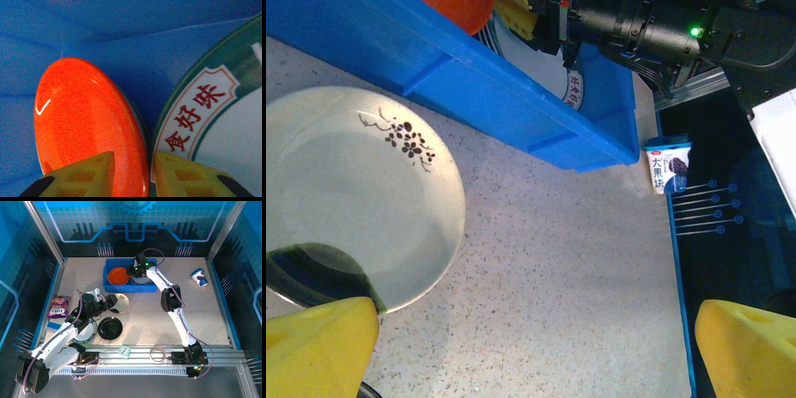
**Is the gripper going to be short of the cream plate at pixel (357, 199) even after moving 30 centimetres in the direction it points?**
Nope

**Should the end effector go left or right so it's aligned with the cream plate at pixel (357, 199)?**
left

